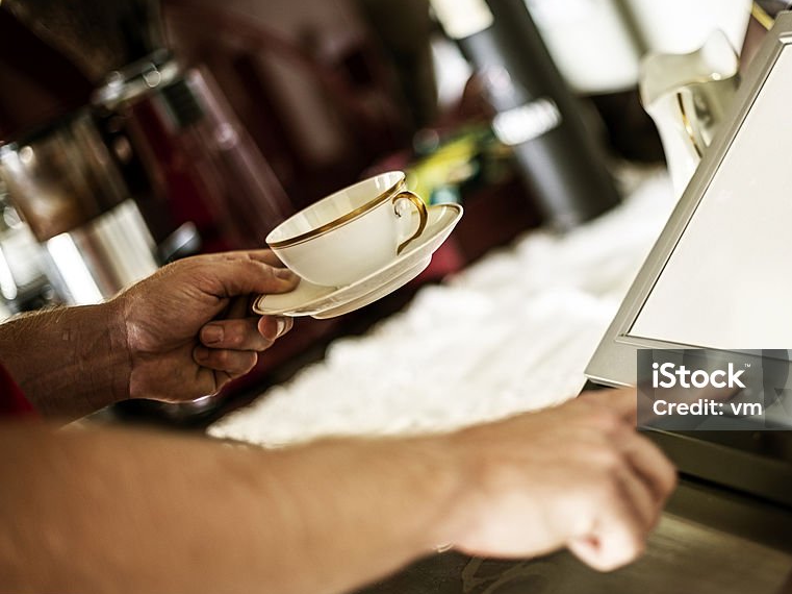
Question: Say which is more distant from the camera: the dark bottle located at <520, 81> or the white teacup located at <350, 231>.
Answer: The dark bottle.

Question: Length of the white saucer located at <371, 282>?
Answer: Probably 14.0cm.

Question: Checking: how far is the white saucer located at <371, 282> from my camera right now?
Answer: Roughly 93.5cm from the viewpoint.

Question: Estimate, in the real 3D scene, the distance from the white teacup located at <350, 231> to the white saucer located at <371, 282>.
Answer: It comes to 3.5cm.

